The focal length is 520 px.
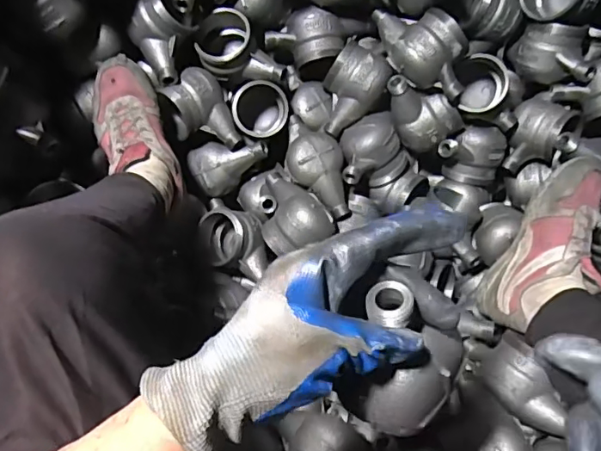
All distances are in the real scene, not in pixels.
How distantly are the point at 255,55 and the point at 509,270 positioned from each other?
0.435 metres

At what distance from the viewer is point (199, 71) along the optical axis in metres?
0.694

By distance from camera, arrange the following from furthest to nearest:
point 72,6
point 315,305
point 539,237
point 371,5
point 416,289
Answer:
1. point 371,5
2. point 539,237
3. point 72,6
4. point 416,289
5. point 315,305

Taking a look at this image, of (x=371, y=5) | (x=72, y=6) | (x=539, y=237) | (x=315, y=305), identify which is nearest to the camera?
(x=315, y=305)

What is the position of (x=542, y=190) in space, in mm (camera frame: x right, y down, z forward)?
(304, -44, 668)

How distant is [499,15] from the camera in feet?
2.346

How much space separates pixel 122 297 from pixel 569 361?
0.260 meters

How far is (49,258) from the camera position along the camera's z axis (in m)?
0.284

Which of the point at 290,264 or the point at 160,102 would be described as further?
the point at 160,102

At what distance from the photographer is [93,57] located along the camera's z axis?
2.177ft

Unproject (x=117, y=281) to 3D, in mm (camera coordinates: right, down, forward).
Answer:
(-111, 34, 310)

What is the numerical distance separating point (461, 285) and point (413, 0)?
0.399 meters

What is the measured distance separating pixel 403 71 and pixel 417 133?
0.300 ft

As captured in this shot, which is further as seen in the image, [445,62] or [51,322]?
[445,62]

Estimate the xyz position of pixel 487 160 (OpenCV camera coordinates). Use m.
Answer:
(0.267, -0.093, 0.756)

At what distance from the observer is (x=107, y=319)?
11.56 inches

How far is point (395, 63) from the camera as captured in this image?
694mm

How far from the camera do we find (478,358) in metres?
0.653

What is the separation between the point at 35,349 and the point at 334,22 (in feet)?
1.928

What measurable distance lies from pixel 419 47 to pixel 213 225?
36.3cm

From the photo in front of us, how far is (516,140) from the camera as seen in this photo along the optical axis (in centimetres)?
76.5

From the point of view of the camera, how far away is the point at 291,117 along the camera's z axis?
29.44 inches
